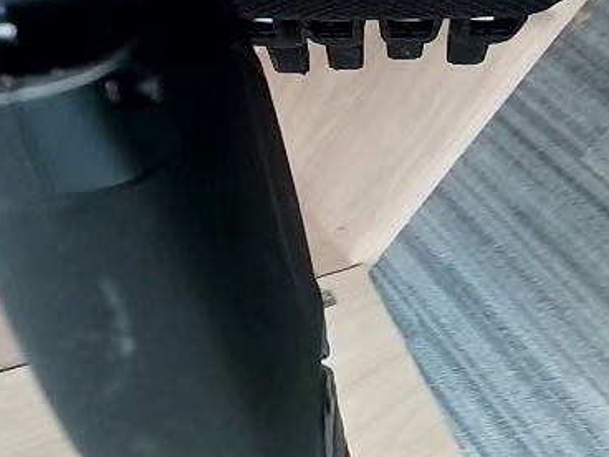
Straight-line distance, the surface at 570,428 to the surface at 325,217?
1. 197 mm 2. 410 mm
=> 2. 410 mm
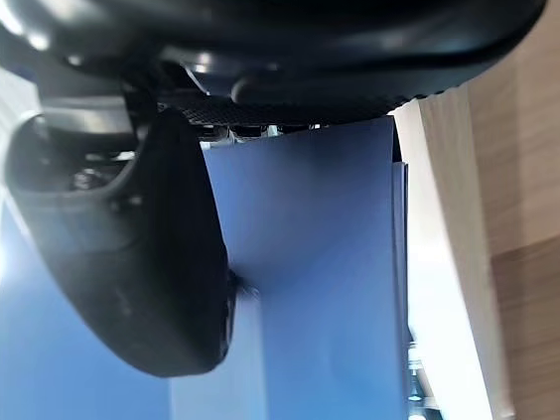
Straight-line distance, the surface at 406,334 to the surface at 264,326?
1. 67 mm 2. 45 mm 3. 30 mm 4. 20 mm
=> 2. 45 mm
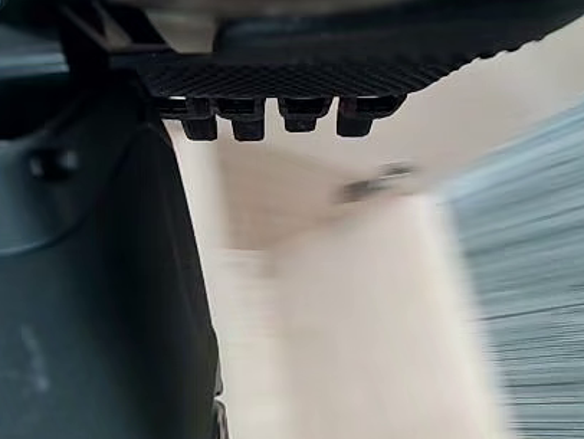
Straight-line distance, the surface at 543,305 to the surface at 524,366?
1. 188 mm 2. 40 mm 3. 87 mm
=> 3. 87 mm
